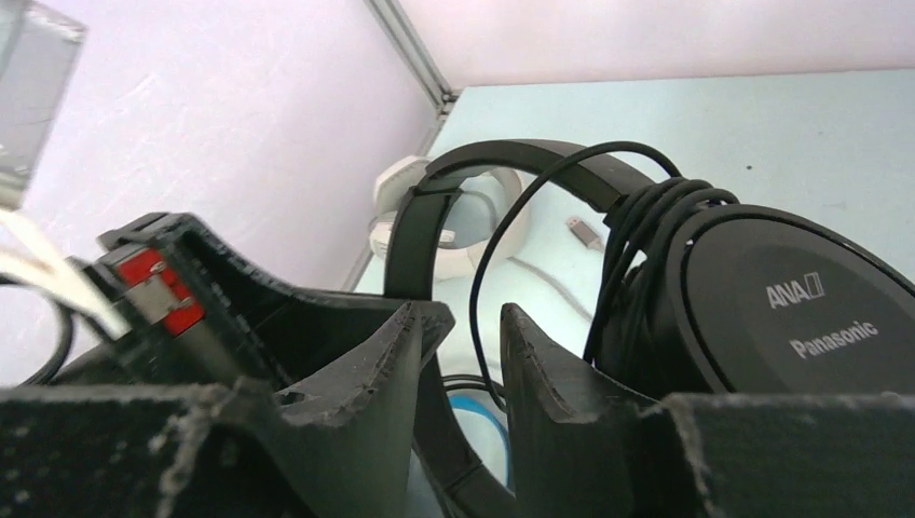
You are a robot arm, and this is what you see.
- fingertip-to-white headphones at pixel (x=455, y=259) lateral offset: Left 5 millimeters
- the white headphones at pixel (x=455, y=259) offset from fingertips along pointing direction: 253 millimeters
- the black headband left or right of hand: Right
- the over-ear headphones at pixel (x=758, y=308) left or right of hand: Right
